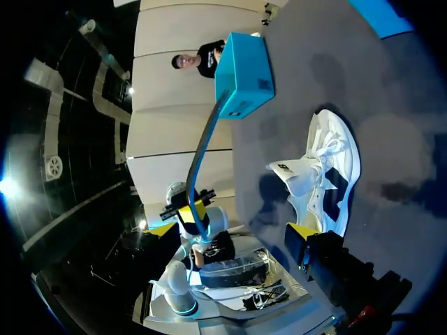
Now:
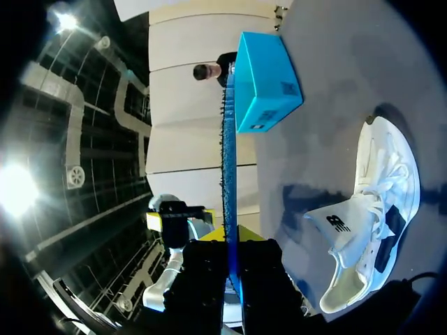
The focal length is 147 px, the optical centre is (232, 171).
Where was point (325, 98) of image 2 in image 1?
[291, 94]
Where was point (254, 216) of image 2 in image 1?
[230, 199]
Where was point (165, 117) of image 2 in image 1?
[146, 103]
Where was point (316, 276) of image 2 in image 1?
hidden
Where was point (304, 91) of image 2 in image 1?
[276, 87]
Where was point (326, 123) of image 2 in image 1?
[290, 113]
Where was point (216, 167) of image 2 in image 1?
[194, 151]
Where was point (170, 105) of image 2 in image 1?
[151, 91]
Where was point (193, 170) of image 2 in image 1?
[171, 154]
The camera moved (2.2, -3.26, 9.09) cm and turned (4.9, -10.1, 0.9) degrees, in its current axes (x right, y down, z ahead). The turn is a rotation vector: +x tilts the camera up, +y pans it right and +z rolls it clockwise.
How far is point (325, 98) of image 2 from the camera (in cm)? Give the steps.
In image 1: (291, 94)
Lens distortion: too large to triangulate
Depth ≈ 25.6 cm
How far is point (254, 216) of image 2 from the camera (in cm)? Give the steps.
In image 1: (230, 199)
Lens distortion: small
With the camera's turn undone = (230, 199) rotated by (-4.9, 10.1, -0.9) degrees = (257, 213)
Disparity in x = 257 - 254 = 3 px, too small to triangulate
Depth ≈ 202.2 cm
